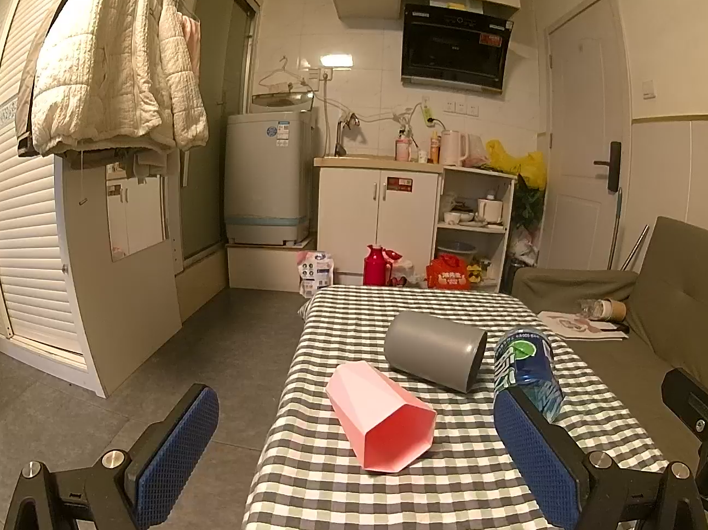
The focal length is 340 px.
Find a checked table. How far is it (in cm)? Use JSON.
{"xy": [395, 520], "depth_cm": 19.8}
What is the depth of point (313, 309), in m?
0.535
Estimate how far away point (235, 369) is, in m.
1.224
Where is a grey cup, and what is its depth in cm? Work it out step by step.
Position in the image: (435, 350)
Edges: (424, 381), (442, 317)
Apparent size = √((442 - 424)² + (381 - 317)²) = 66 px
Actual size ≈ 7.1 cm
Distance from the camera = focal length × actual size / apparent size = 340 × 7.1 / 66 = 36.6 cm
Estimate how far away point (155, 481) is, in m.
0.062
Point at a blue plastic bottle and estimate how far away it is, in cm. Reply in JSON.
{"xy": [529, 370], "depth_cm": 27.7}
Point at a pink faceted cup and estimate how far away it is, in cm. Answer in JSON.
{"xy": [381, 413], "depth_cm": 22.9}
